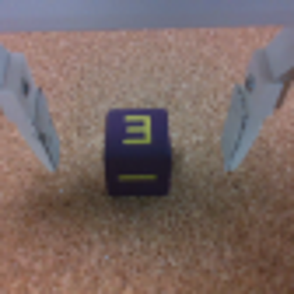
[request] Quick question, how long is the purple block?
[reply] 46 mm, roughly.
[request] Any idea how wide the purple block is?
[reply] The purple block: about 31 mm.
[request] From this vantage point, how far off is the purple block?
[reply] 184 mm or so.
